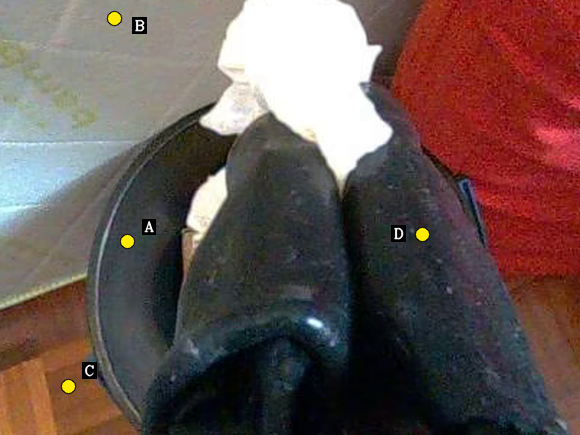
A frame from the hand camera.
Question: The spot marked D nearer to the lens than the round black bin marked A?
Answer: Yes

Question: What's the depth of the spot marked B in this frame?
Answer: 12.7 inches

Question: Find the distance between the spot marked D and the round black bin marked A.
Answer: 18.4 inches

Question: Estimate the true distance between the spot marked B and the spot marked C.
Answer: 22.6 inches

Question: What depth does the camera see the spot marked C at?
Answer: 30.0 inches

